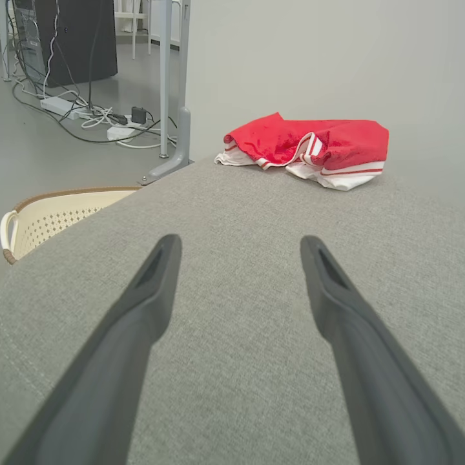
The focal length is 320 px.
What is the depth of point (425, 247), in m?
0.307
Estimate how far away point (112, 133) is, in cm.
141.6
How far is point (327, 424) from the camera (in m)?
0.176
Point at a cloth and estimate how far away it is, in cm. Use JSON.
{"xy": [330, 150], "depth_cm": 35.4}
